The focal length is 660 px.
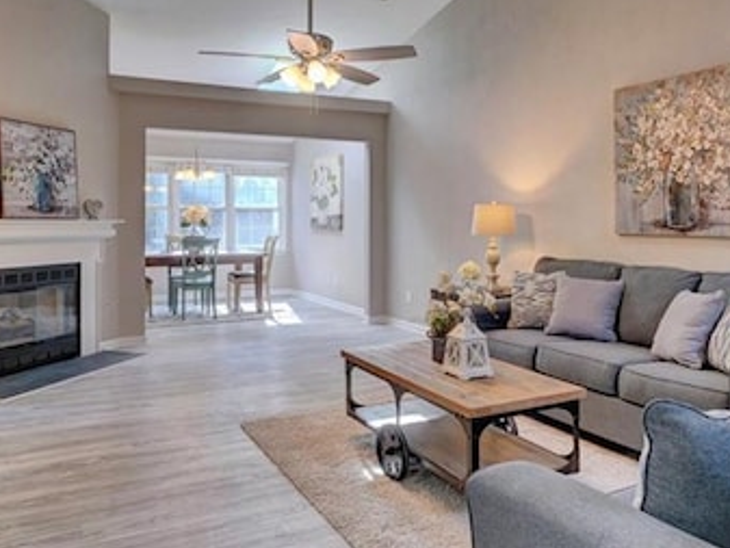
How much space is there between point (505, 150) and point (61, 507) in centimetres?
438

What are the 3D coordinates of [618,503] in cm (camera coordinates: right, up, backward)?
(50, -45, -134)

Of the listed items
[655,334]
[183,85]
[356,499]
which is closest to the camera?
[356,499]

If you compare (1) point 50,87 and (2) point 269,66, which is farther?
(2) point 269,66

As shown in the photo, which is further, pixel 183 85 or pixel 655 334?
pixel 183 85

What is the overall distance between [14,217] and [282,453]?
3.23 m

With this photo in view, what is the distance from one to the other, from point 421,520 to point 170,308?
6472 millimetres

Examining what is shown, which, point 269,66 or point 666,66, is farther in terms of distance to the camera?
point 269,66

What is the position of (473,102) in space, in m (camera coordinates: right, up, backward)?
(1.05, 1.67, -6.20)

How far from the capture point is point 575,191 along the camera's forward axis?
5.14m

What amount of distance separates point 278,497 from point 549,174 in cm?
351

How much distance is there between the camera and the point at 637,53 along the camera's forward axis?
4487 millimetres

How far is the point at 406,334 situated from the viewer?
7188 mm

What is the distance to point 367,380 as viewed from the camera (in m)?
5.19

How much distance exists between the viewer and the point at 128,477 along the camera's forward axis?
132 inches

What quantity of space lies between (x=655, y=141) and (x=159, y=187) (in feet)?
23.8

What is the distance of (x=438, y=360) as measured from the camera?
352 cm

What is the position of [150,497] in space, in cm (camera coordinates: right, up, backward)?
(-97, -100, -312)

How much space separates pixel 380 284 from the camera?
7.81m

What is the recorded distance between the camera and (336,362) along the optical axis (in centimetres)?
579

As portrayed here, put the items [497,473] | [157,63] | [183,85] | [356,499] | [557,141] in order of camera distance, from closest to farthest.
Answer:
1. [497,473]
2. [356,499]
3. [557,141]
4. [183,85]
5. [157,63]

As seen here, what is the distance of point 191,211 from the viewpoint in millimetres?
8871

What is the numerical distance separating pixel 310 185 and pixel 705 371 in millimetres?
6991
